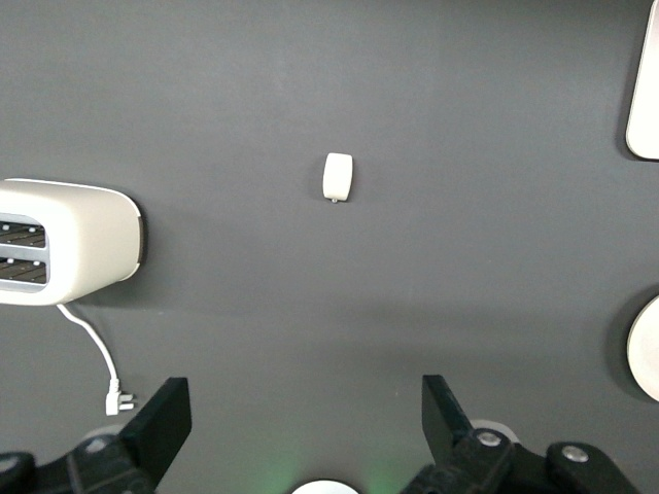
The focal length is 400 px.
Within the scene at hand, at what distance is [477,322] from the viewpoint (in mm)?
599

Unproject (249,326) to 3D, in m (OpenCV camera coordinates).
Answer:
(-0.128, 0.116, 0.614)

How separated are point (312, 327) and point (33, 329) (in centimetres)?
44.4

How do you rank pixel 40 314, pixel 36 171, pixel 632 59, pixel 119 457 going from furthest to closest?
pixel 40 314
pixel 36 171
pixel 632 59
pixel 119 457

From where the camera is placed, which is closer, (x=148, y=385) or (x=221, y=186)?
(x=221, y=186)

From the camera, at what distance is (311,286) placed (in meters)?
0.600

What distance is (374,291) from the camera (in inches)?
23.52

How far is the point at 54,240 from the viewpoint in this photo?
16.47 inches

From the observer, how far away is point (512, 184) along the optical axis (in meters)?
0.563

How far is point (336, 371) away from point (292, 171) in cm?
31.2

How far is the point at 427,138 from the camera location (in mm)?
557

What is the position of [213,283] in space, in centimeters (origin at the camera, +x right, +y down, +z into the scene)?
(-18.0, 4.9, 60.4)

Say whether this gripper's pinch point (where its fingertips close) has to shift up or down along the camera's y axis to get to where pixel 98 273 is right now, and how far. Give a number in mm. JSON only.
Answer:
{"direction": "up", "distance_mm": 36}

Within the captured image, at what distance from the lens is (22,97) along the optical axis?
0.566 m

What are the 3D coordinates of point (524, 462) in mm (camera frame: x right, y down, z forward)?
(50, 55, 102)

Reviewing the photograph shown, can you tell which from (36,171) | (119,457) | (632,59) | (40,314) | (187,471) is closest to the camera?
(119,457)

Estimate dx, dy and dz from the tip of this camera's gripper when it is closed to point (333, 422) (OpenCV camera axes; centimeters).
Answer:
(1.1, 21.2, 47.3)

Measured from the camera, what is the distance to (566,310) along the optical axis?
1.942 ft

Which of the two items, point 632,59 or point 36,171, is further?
point 36,171

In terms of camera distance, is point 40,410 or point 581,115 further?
point 40,410

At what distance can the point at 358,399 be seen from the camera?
0.629 metres

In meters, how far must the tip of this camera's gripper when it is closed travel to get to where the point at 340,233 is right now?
0.430

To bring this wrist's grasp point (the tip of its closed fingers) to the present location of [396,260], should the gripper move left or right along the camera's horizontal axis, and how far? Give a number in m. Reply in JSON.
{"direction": "right", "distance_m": 0.105}

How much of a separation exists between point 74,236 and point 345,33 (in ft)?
1.383

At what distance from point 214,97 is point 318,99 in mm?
146

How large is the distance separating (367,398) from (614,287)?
40.6 centimetres

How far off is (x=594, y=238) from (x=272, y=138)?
48.5 centimetres
